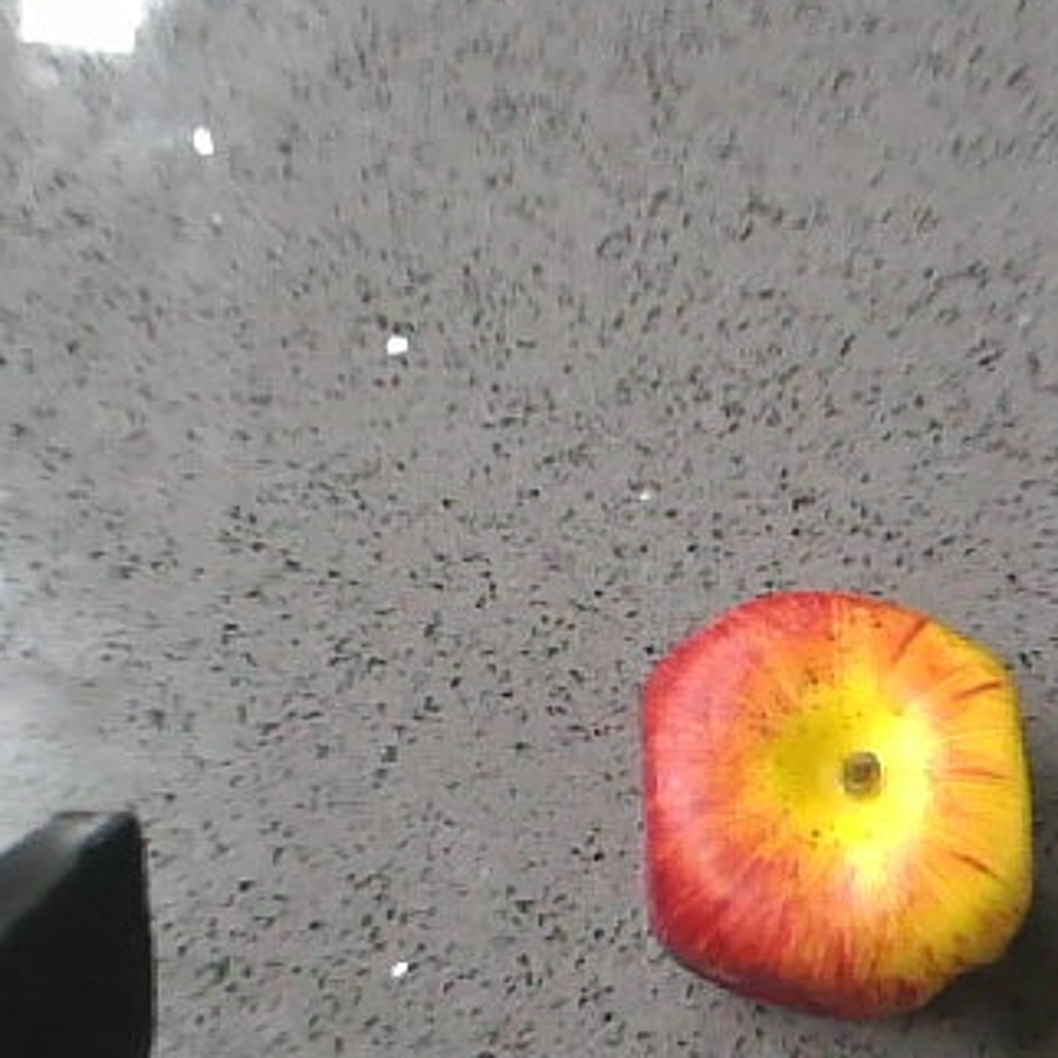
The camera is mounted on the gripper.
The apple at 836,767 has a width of two inches.
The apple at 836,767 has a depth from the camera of ten inches.
